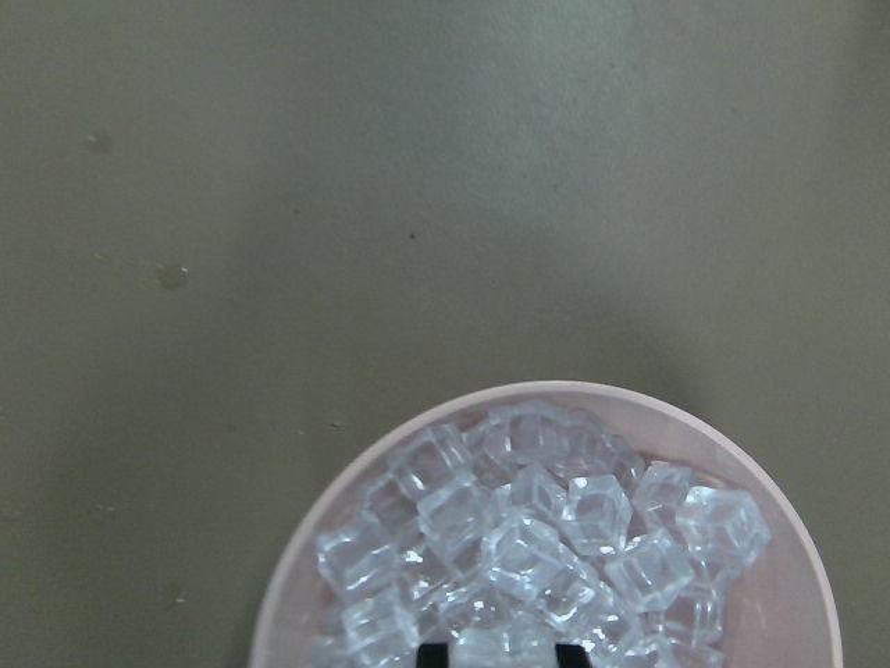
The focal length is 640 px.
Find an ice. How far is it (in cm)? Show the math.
Pixel: (594, 521)
Edges: (587, 554), (605, 477)
Size in pixels = sqrt((605 - 587)^2 + (554 - 477)^2) = 79 px
Actual size: about 3.1 cm
Depth = focal length * actual size / size in pixels = 640 * 3.1 / 79 = 25.1 cm
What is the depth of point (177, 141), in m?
0.298
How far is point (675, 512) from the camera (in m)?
0.247
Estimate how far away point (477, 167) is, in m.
0.311
